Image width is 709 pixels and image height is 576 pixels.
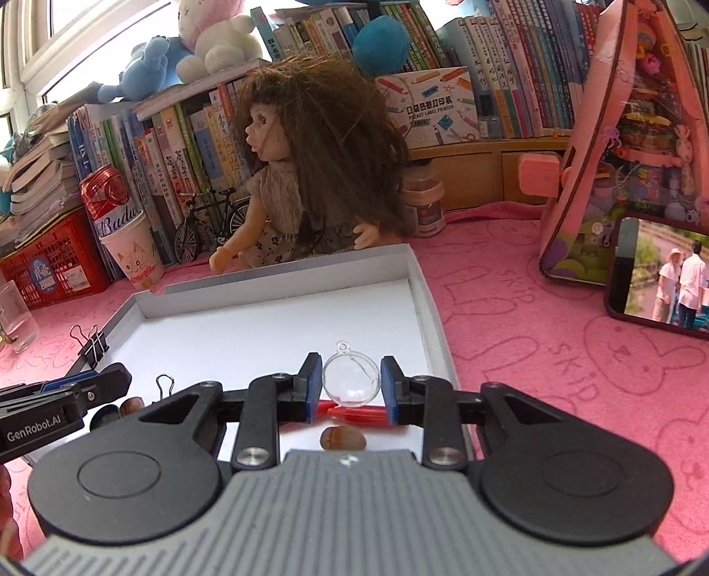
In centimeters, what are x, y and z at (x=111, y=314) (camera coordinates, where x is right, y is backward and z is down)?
(-33.0, -36.8, 4.5)

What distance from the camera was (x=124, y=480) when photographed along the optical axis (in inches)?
1.55

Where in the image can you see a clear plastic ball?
(351, 376)

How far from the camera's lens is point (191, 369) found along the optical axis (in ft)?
0.78

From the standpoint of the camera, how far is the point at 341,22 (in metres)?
0.35

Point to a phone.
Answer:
(660, 277)

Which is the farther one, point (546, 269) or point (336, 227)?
point (336, 227)

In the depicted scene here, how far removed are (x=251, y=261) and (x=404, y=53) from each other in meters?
0.31

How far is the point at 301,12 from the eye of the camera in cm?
33.9

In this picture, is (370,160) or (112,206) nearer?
(370,160)

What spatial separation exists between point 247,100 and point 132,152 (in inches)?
9.72

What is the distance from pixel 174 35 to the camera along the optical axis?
1.304 feet

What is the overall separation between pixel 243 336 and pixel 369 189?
6.71 inches

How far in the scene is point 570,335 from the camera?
0.19m

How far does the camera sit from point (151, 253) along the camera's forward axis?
0.41 metres

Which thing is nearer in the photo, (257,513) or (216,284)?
(257,513)

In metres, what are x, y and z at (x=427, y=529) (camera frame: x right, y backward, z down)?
(0.011, -0.036, 0.035)

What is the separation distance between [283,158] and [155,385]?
0.790ft

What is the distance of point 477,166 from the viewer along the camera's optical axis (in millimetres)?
369
